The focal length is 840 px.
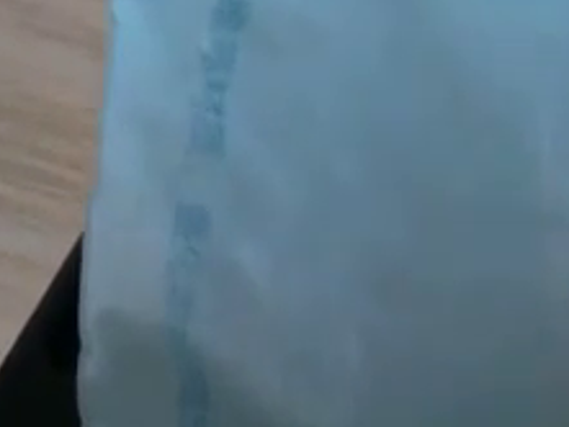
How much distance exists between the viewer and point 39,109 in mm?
155

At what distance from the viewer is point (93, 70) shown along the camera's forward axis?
154 millimetres

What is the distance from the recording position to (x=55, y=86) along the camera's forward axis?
154 millimetres

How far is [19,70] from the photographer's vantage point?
0.155 m

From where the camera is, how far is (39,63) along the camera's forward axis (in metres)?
0.154

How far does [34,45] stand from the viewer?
15.4 centimetres
